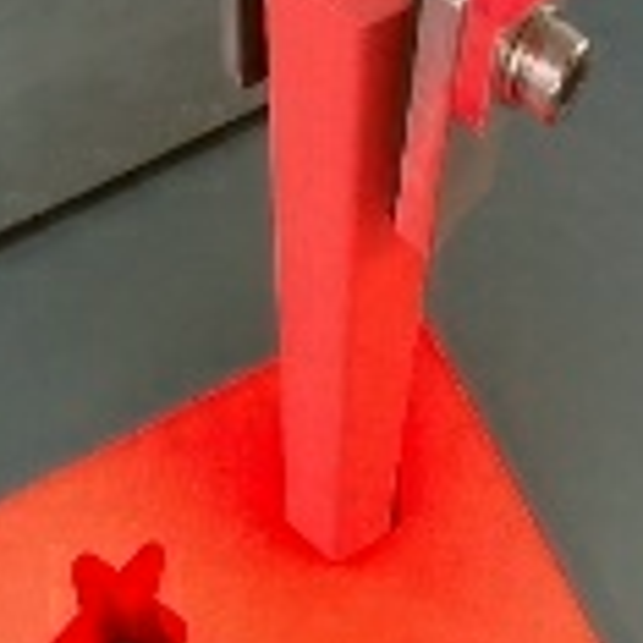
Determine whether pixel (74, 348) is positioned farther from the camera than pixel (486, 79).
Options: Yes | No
Yes
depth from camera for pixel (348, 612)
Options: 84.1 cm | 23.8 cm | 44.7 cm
23.8 cm
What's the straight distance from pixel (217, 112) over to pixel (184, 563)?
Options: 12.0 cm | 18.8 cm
18.8 cm
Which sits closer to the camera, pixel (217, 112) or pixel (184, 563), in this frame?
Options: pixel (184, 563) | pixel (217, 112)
pixel (184, 563)
